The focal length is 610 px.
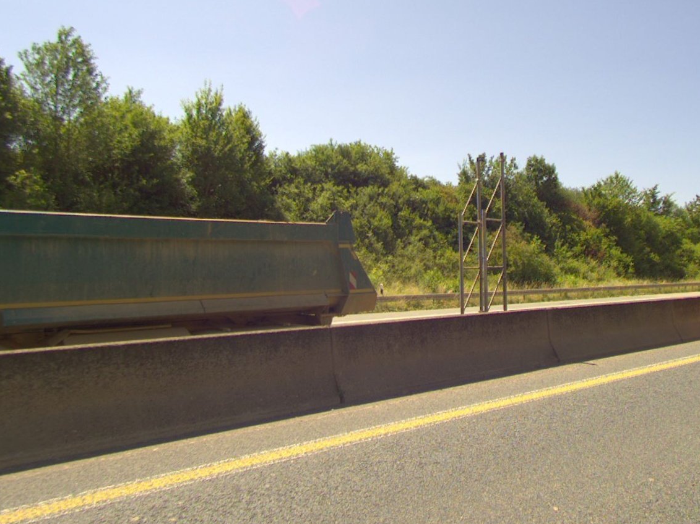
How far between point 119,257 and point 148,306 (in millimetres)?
715

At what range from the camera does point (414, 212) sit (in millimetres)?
44211

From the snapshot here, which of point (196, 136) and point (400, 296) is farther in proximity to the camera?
point (196, 136)

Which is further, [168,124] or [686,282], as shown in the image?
[686,282]

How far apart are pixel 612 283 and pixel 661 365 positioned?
38.8m

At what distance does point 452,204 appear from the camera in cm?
4627

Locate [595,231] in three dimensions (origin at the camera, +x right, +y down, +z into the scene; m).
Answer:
(21.85, -2.62, 53.43)

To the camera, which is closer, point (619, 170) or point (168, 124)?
point (168, 124)

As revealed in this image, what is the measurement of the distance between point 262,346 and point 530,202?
4979cm

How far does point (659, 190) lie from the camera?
67816mm

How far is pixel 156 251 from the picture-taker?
8.27 meters

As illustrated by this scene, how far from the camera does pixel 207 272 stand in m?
8.68

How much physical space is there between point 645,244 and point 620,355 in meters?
54.0

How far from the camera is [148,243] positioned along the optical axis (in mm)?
8205

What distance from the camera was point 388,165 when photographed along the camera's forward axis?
48637mm

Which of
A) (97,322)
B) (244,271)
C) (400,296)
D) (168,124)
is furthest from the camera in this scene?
(168,124)

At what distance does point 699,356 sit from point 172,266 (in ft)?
25.7

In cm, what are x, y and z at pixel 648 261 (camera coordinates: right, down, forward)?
(2821, -9, 5623)

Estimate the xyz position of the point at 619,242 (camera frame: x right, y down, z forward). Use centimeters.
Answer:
(2460, -170, 5463)

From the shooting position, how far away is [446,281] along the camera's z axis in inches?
1460

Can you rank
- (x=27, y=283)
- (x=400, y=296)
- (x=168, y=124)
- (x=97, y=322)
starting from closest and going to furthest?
(x=27, y=283), (x=97, y=322), (x=400, y=296), (x=168, y=124)

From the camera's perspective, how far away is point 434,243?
4240 cm

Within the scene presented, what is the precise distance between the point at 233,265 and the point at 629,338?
21.7 feet
